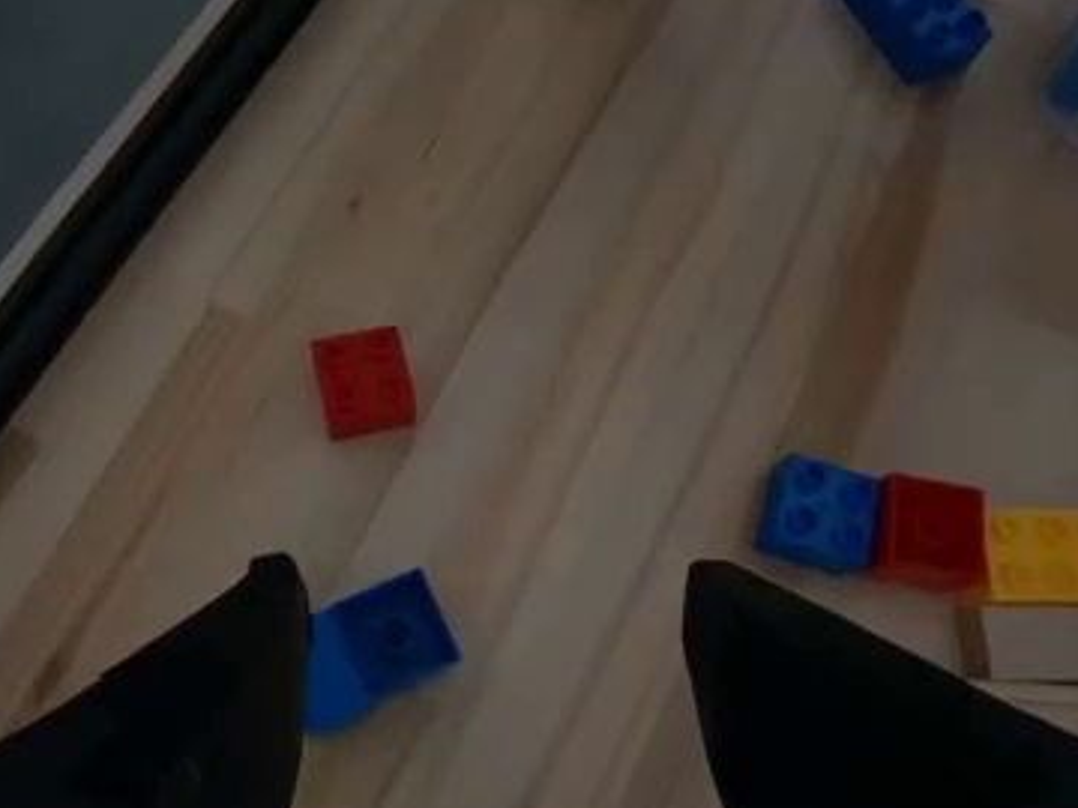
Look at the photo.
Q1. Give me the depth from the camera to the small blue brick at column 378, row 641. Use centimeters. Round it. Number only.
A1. 30

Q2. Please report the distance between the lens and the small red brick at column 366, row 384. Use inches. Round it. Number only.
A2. 13

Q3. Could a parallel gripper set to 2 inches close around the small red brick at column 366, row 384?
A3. Yep

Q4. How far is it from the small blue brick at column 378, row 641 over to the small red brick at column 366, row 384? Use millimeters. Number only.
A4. 90

